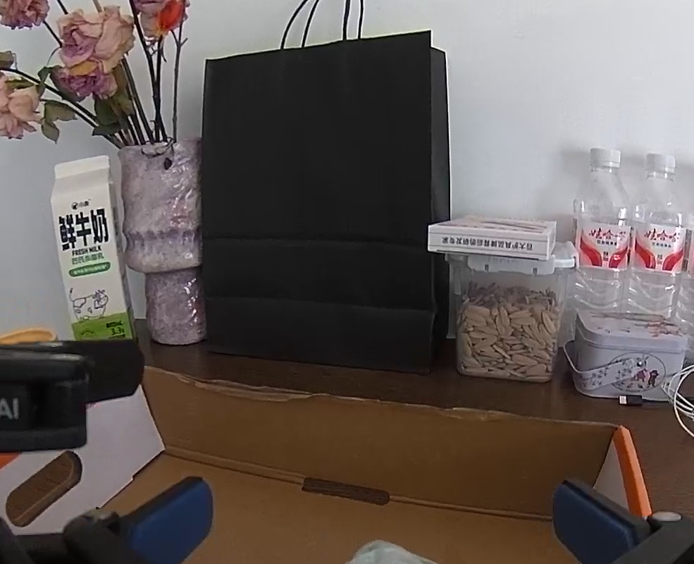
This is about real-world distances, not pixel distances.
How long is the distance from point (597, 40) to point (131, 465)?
593 millimetres

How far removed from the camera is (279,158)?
0.513m

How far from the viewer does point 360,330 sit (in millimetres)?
514

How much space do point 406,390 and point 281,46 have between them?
1.371ft

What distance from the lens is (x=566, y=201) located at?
53.3 centimetres

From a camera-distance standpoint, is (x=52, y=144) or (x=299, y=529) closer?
(x=299, y=529)

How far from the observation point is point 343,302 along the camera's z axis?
0.515 meters

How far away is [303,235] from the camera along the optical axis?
0.518 meters

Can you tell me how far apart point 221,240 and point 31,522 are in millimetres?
360

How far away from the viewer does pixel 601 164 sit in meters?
0.481

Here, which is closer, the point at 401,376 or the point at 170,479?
the point at 170,479

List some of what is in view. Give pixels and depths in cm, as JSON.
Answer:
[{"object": "open cardboard box", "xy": [383, 414], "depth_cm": 29.4}]

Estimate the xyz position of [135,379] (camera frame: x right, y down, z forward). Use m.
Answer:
(-0.068, 0.029, 0.156)

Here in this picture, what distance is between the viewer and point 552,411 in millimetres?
412

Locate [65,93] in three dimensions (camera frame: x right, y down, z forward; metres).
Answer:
(-0.349, -0.245, 0.557)

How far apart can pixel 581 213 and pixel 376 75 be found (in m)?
0.246

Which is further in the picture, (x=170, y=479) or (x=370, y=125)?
(x=370, y=125)

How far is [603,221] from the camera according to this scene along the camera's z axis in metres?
0.488
